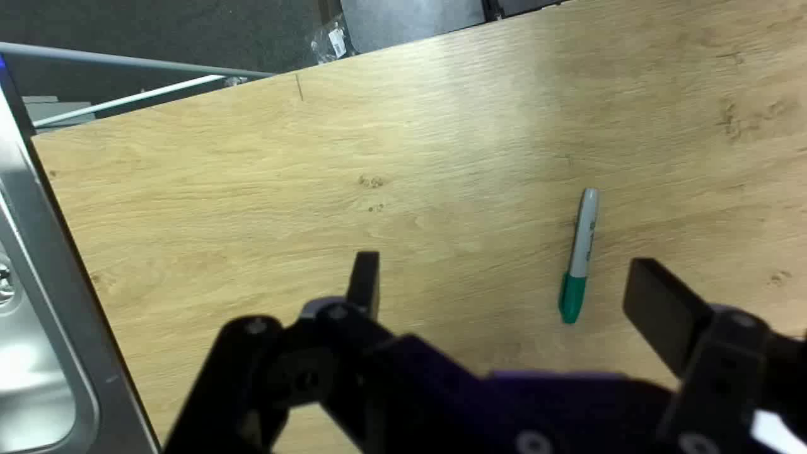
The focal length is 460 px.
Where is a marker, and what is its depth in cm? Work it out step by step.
Position in the image: (572, 291)
Opposite edges: (566, 323), (592, 188)
Size in pixels = sqrt((592 - 566)^2 + (323 - 188)^2) = 137 px
Real size: about 13.7 cm
Distance from the camera = focal length * real size / size in pixels = 460 * 13.7 / 137 = 46.0 cm
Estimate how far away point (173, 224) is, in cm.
46.9
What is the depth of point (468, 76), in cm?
41.8
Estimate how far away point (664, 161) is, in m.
0.42
